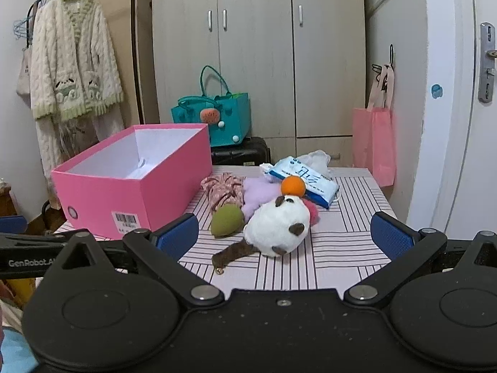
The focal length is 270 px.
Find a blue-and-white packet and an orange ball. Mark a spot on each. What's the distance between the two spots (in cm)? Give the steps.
Blue-and-white packet: pixel (320, 188), depth ~ 44.9 cm
Orange ball: pixel (292, 185), depth ~ 41.1 cm
Gap in the image plane ~ 5.0 cm
Depth gap = 44.9 - 41.1 = 3.8 cm
Straight-line distance = sqrt(gap in the image plane**2 + depth gap**2) = sqrt(5.0**2 + 3.8**2) = 6.3 cm
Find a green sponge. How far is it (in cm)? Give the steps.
Pixel: (226, 219)
Edges: (219, 208), (232, 233)
Span in pixels = sqrt((232 - 219)**2 + (233 - 208)**2) = 28 px
Real span ~ 4.1 cm
Depth = focal length * real span / span in pixels = 270 * 4.1 / 28 = 39.5 cm
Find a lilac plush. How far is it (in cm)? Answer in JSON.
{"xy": [260, 190], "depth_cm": 43.6}
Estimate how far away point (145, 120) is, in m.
1.377
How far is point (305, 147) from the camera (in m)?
1.313
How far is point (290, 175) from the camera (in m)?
0.426
